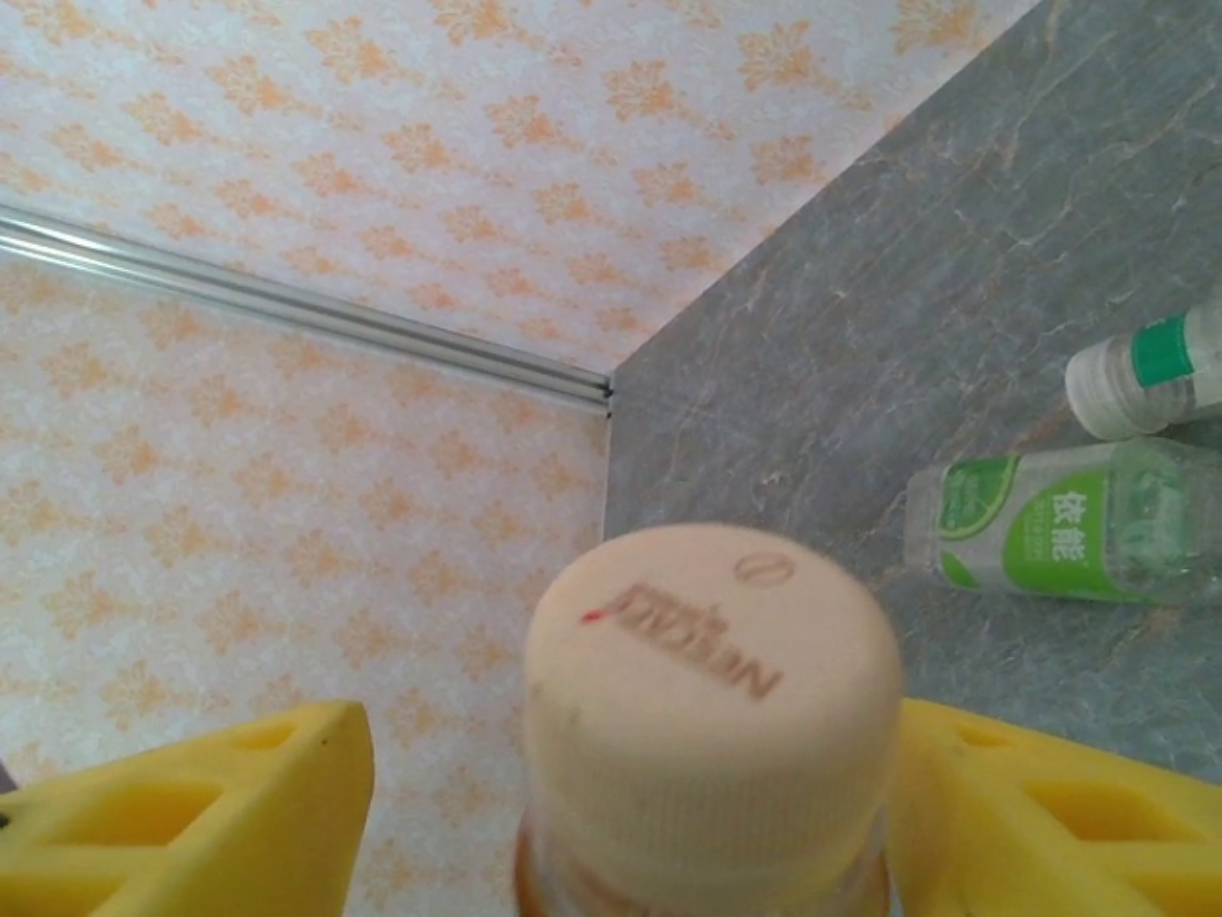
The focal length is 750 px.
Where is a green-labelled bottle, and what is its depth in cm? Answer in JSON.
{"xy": [1068, 526], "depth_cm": 27.8}
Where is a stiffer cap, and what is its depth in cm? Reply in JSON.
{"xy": [711, 669], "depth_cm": 6.1}
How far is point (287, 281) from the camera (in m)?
0.79
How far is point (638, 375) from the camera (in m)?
0.81
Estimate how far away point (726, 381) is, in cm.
63.7
